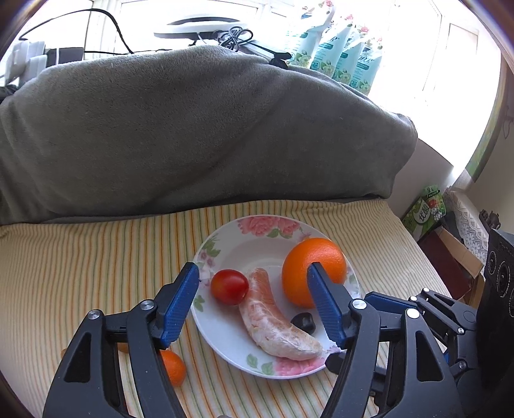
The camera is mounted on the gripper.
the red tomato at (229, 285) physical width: 3.2 centimetres
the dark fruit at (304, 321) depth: 16.2 centimetres
